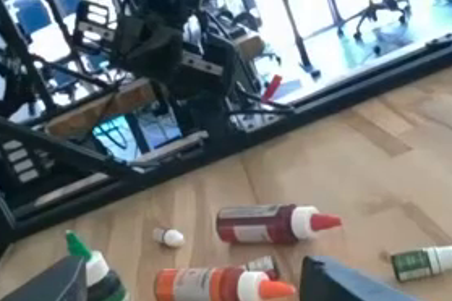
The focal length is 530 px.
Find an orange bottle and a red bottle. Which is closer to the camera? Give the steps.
Orange bottle: pixel (191, 288), depth ≈ 42.1 cm
Red bottle: pixel (251, 224), depth ≈ 48.0 cm
Depths: 42.1 < 48.0
Closer to the camera: orange bottle
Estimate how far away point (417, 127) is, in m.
0.58
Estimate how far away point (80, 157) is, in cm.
75.6
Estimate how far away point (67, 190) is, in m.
0.84
